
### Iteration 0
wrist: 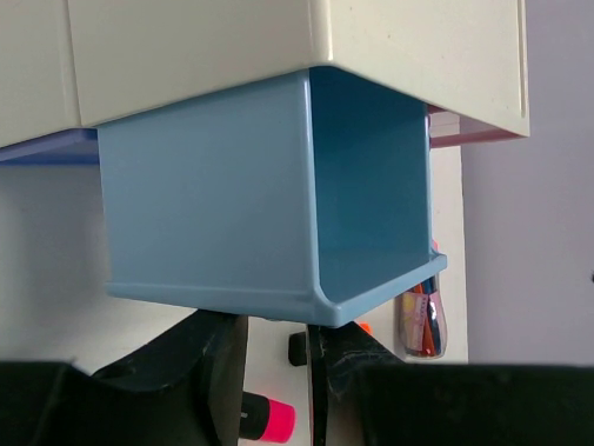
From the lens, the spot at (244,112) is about 95 millimetres away.
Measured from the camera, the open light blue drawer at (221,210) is 101 millimetres away.

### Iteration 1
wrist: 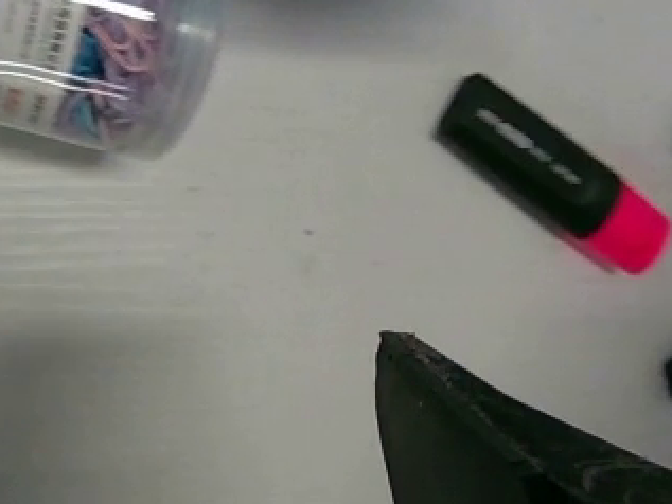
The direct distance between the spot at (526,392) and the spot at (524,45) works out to 130 millimetres.

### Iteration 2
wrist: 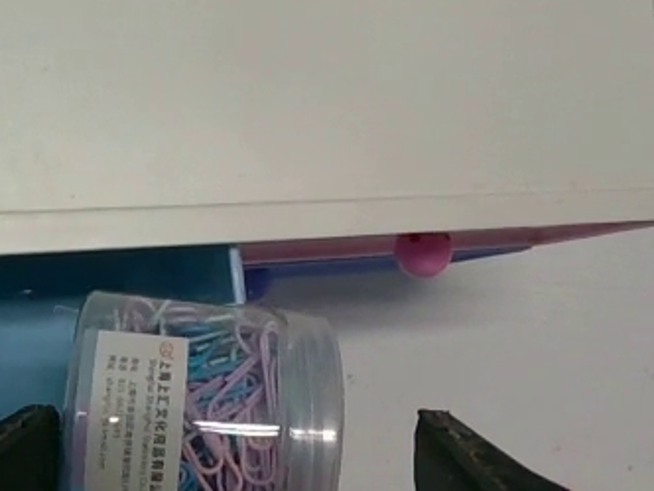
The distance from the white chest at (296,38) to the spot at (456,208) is 64 millimetres.

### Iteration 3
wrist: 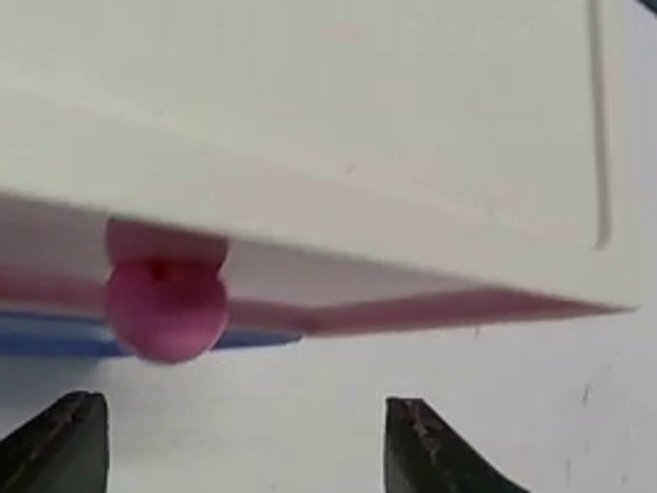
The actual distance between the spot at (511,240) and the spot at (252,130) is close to 55 millimetres.
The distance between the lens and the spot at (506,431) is 448 millimetres.

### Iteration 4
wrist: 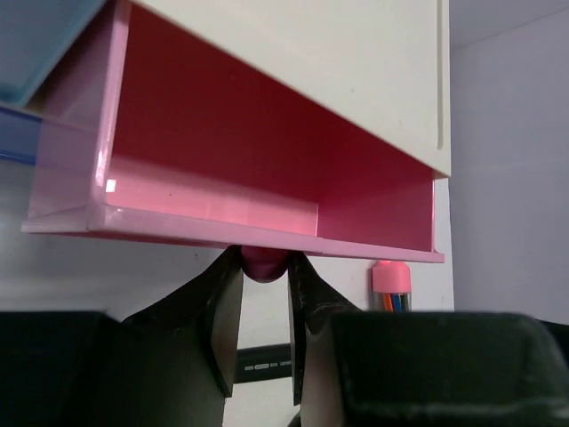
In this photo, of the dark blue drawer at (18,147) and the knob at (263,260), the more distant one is the dark blue drawer.
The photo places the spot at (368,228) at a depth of 187 millimetres.
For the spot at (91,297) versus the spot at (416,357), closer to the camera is the spot at (416,357).
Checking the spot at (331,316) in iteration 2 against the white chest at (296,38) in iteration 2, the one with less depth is the white chest at (296,38) in iteration 2.
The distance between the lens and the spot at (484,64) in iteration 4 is 635 millimetres.
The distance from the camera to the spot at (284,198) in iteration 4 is 191 millimetres.
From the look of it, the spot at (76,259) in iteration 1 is 234 millimetres from the camera.
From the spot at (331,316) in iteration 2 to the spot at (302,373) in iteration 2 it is 233 millimetres.
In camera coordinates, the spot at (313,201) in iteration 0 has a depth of 90 millimetres.
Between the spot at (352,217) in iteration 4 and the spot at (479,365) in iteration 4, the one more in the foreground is the spot at (479,365) in iteration 4.
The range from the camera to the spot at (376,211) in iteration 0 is 158 millimetres.
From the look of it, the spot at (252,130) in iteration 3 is 110 millimetres from the camera.
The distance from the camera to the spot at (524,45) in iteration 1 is 301 millimetres.
